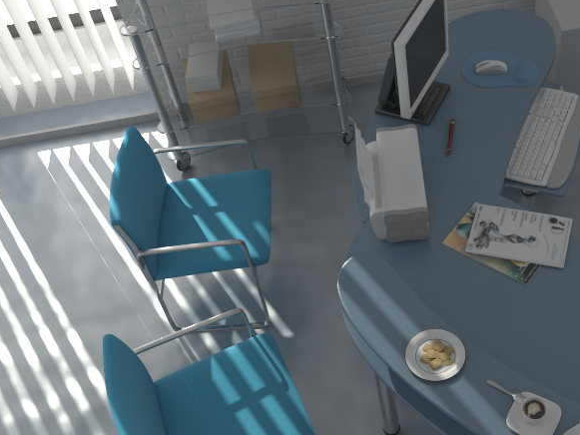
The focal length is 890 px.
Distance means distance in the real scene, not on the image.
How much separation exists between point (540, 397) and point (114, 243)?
233 cm

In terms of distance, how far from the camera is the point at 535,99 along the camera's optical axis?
10.4ft

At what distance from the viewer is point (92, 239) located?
4.07 meters

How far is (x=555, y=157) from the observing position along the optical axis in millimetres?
2994

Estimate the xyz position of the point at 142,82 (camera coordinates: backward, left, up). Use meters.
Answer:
(-4.64, 0.77, 0.70)

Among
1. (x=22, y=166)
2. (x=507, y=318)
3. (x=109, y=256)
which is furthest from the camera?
(x=22, y=166)

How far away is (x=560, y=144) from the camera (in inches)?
119

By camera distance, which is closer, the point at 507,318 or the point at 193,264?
the point at 507,318

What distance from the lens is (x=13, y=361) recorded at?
370 cm

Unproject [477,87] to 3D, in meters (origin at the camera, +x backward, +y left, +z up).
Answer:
(-3.20, -0.69, 0.48)

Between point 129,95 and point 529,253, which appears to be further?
point 129,95

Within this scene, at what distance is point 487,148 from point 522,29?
0.66 meters

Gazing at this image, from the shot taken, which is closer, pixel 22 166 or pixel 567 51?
pixel 567 51

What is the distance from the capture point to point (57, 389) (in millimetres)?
3577

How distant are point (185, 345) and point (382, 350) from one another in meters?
1.40

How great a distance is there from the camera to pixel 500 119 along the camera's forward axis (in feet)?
10.1

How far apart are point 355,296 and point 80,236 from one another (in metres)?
1.95

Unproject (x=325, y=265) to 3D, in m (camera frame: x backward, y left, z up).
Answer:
(-3.75, -0.15, -0.20)

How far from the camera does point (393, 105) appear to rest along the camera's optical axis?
3.18 meters

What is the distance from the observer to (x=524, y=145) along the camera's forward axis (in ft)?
9.97

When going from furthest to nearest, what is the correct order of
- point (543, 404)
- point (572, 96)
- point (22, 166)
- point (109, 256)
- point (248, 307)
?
point (22, 166) → point (109, 256) → point (248, 307) → point (572, 96) → point (543, 404)

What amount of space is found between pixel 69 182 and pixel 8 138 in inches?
18.5

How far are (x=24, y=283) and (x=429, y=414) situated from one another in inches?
86.9
